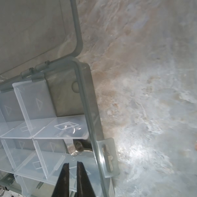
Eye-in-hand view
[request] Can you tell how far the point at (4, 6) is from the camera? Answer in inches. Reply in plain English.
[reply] Measured from the camera, the point at (4, 6) is 5.7 in away.
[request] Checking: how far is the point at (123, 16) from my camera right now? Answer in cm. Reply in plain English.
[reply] From the lens, the point at (123, 16) is about 12.3 cm away.
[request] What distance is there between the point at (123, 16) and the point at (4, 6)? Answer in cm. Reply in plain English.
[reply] The point at (4, 6) lies at a distance from the point at (123, 16) of about 17.0 cm.
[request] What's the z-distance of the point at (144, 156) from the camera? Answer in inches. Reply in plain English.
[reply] The camera sees the point at (144, 156) at a depth of 6.1 in.
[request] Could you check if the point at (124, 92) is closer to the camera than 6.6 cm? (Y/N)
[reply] N
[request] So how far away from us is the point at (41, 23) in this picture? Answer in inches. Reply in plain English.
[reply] The point at (41, 23) appears at a camera distance of 5.5 in.
